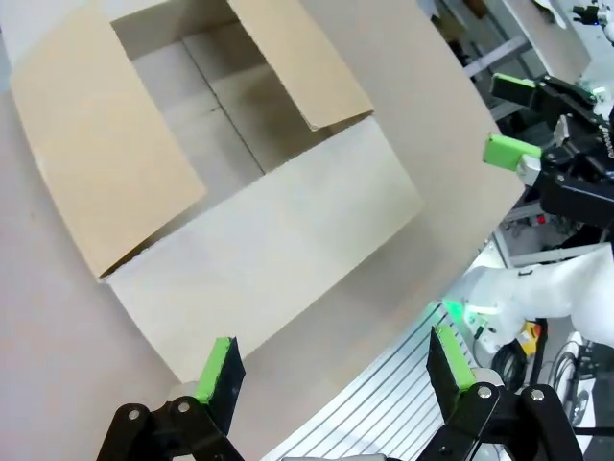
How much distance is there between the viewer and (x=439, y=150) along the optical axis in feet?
1.942

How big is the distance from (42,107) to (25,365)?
0.940 feet

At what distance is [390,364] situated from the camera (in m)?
0.619

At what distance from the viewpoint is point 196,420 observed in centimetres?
8.5

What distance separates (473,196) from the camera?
614mm

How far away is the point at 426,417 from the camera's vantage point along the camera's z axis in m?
0.643

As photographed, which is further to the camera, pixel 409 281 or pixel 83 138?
pixel 409 281

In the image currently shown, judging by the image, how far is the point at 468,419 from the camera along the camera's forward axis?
0.254 ft

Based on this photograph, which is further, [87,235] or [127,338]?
[127,338]

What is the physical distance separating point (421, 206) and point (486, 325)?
461mm

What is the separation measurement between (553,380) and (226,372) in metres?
1.023

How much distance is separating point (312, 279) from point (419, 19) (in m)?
0.651

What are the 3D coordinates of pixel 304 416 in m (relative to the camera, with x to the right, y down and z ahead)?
(-0.003, 0.240, 0.422)

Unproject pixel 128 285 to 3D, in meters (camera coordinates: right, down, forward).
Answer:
(-0.156, 0.044, 0.276)

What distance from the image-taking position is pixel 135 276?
0.916ft

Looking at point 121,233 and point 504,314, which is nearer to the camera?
point 121,233

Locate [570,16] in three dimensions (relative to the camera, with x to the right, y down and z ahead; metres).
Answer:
(1.962, -1.627, 1.653)

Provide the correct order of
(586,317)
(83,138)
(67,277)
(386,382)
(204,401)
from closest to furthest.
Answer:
(204,401)
(83,138)
(67,277)
(586,317)
(386,382)

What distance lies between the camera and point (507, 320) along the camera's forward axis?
0.669 meters

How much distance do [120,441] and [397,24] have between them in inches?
30.07

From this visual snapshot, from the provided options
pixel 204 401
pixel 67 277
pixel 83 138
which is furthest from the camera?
pixel 67 277

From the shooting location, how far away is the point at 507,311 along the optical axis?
65.7cm

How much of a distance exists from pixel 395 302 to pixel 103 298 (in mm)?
400
